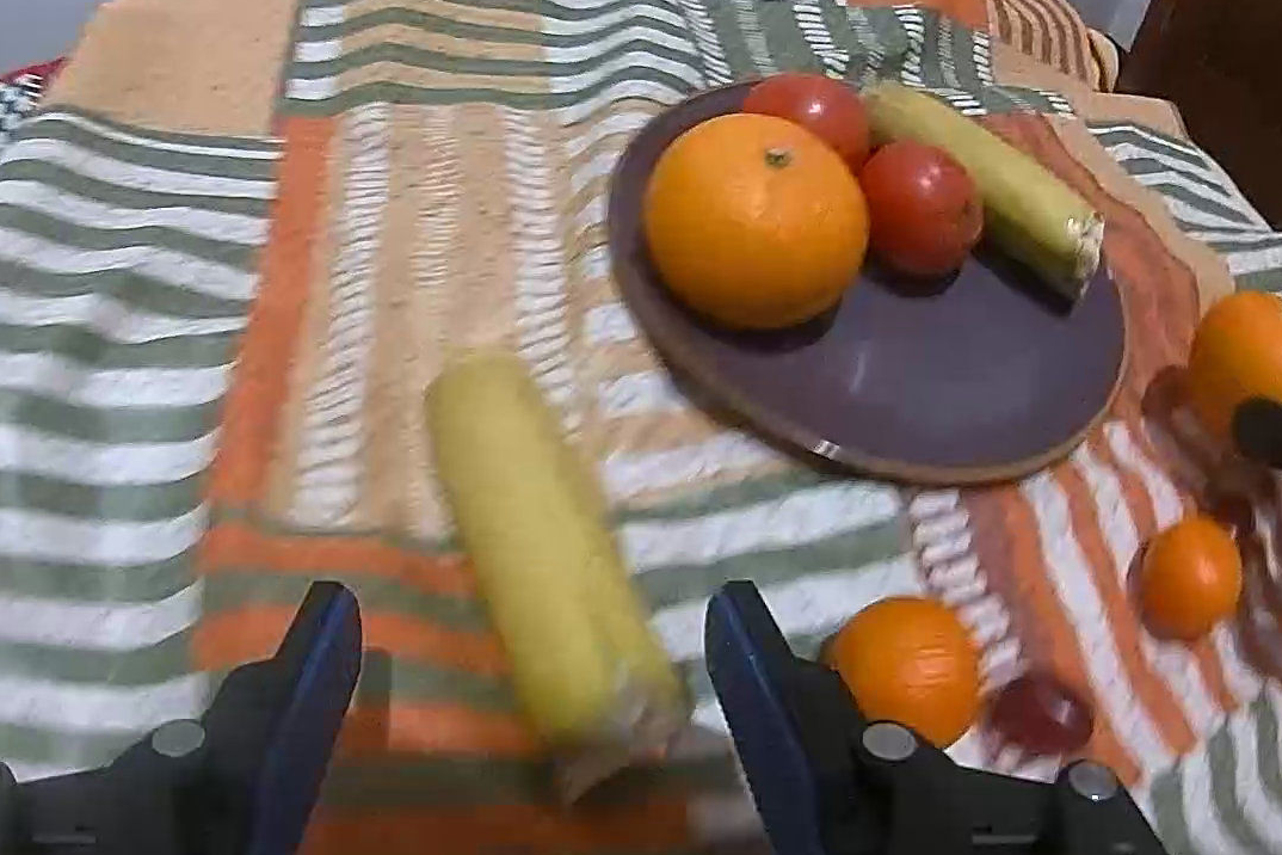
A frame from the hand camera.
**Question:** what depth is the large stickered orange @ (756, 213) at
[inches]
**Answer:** 7.3 inches.

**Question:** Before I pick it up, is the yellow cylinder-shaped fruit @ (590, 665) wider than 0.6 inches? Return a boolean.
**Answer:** True

